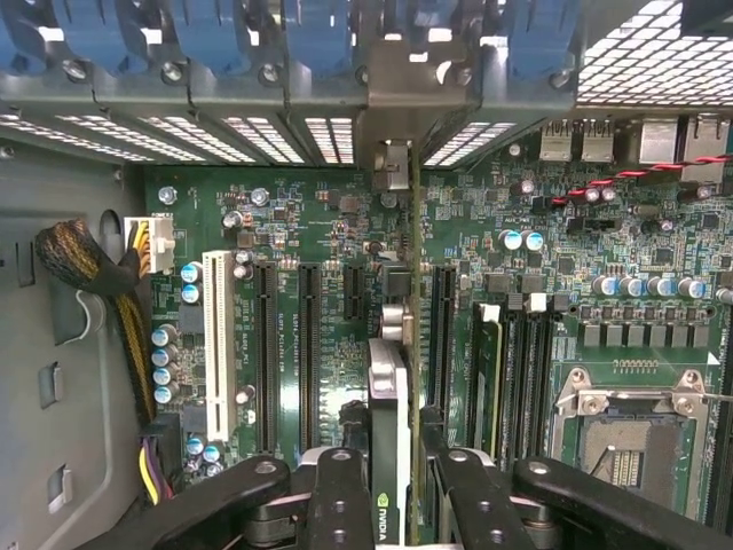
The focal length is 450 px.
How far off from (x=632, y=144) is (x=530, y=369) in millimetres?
107

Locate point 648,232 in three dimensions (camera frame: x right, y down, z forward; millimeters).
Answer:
(131, -23, 207)

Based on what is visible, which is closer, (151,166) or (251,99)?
(251,99)

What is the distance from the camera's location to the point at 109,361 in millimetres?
189

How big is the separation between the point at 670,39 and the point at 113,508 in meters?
0.256

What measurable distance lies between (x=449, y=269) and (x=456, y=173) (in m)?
0.044

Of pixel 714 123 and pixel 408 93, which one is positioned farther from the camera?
pixel 714 123

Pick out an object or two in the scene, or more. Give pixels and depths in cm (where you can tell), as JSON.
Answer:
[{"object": "memory sockets", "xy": [504, 378]}, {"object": "motherboard", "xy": [573, 241], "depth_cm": 20.8}, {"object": "gpu", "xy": [391, 424], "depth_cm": 12.4}]

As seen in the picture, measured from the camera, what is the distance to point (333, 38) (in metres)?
0.081

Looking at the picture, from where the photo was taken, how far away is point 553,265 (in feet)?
0.687

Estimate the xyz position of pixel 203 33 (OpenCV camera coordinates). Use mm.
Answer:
(-29, -44, 80)

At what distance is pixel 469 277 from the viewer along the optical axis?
0.209m

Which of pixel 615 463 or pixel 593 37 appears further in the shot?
pixel 615 463

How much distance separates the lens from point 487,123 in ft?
0.356

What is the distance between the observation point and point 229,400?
0.206m

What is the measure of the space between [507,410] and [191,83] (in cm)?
19.2

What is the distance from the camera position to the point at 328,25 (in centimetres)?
7.9

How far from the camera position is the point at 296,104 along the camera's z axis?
0.318ft
